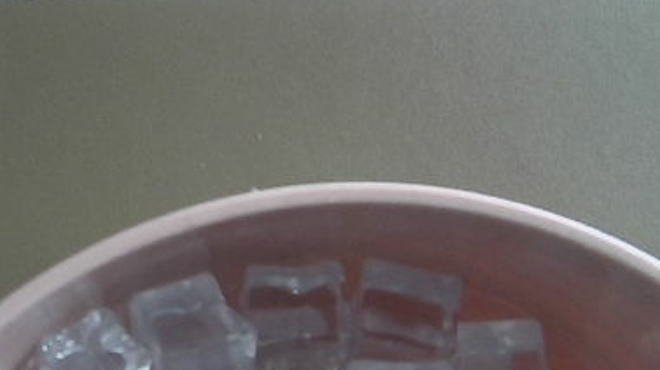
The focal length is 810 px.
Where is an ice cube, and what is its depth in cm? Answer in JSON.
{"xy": [295, 304], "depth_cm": 18.8}
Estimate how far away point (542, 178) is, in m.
0.234
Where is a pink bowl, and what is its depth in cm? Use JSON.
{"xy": [639, 339], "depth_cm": 15.9}
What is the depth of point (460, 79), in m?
0.235
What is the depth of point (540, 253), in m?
0.147
